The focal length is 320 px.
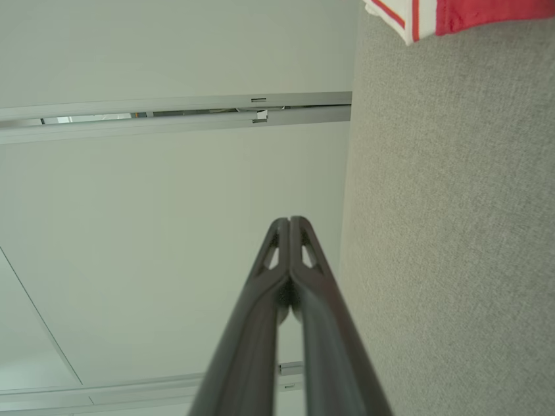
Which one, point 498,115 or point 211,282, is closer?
point 498,115

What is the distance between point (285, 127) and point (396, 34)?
53.5 centimetres

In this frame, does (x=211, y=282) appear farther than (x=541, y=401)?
Yes

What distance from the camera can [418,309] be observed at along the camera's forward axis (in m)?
0.27

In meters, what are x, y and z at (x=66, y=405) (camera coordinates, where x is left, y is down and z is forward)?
(0.839, 0.787, 1.277)

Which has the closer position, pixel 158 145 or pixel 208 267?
pixel 158 145

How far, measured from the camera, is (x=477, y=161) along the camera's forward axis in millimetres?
187

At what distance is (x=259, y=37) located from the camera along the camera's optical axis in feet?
2.27

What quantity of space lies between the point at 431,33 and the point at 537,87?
0.06 m

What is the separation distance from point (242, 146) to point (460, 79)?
2.165ft

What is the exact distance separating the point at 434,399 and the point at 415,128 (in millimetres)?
216

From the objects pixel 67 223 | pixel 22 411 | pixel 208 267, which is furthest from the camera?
pixel 22 411

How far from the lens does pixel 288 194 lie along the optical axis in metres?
0.90

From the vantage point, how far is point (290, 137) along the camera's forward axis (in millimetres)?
818

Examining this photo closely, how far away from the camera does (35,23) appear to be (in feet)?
2.08

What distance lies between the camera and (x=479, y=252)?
0.633ft

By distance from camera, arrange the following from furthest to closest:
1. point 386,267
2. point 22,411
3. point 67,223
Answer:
point 22,411 → point 67,223 → point 386,267

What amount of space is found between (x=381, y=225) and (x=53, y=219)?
87.9cm

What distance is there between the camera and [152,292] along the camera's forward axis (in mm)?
1026

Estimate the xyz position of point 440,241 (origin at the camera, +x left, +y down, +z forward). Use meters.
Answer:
(-0.116, 0.024, 0.230)

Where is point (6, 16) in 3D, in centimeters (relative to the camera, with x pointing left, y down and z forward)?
(54.5, -38.6, 61.9)

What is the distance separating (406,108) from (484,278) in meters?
0.14

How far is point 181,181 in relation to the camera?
0.84 m
